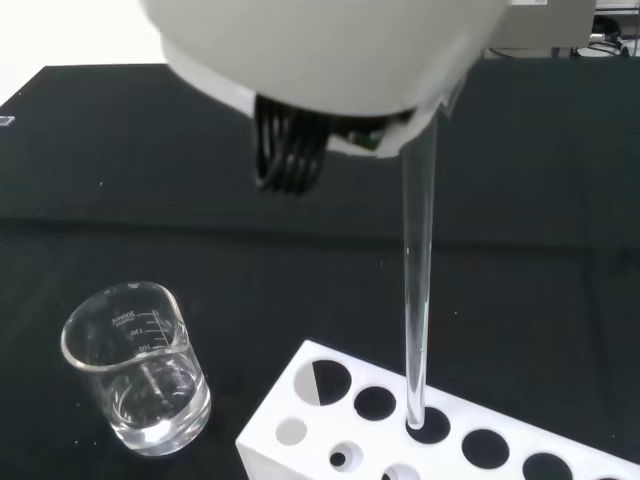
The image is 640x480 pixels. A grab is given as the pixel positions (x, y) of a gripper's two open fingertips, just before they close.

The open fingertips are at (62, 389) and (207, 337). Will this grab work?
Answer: Yes

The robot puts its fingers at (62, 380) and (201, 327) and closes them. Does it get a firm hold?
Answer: Yes

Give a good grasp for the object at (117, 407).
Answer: [[60, 391], [200, 318]]

